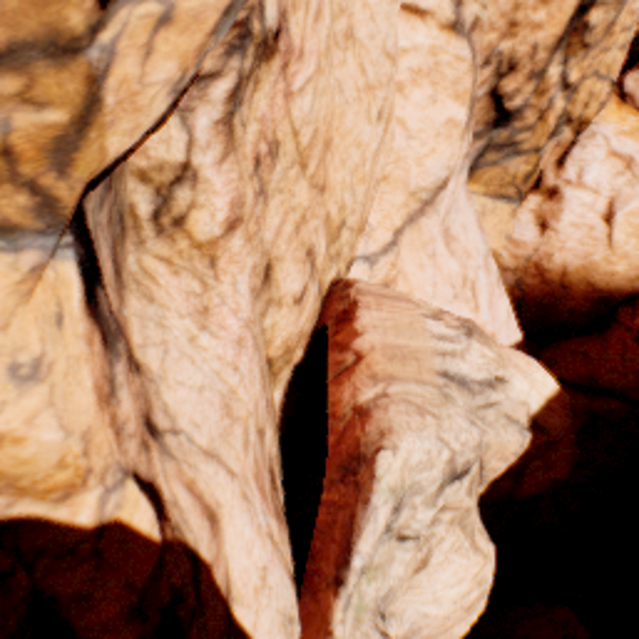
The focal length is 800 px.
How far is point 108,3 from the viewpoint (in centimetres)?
693

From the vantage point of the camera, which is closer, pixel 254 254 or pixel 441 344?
pixel 254 254

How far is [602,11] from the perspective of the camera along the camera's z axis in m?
27.7

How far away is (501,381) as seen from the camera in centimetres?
1778

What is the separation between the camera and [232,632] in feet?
38.3

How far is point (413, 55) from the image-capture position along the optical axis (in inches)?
827

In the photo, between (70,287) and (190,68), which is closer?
(190,68)

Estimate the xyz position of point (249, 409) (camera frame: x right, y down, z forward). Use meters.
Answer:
(-1.06, 1.34, 13.34)

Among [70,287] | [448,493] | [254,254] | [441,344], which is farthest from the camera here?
[441,344]

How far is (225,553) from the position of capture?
1163cm

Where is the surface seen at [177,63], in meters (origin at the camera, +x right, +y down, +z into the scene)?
(-1.43, -2.65, 8.00)

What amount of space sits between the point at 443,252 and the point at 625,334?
47.0 ft

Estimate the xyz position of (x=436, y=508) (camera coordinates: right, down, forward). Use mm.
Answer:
(2260, 3421, 15402)

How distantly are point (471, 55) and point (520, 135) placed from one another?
33.5 ft

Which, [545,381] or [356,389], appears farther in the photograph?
[545,381]

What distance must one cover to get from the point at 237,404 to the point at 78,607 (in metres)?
4.27

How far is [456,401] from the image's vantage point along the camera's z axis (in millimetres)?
16505

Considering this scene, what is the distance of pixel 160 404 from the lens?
1183 cm

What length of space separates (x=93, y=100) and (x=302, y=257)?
8.80m

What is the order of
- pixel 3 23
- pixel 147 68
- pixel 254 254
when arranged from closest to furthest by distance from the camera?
pixel 3 23, pixel 147 68, pixel 254 254

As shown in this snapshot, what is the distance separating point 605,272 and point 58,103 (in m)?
29.9

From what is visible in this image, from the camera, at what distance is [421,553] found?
15.9 m

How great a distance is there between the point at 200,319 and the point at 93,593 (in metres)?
4.65
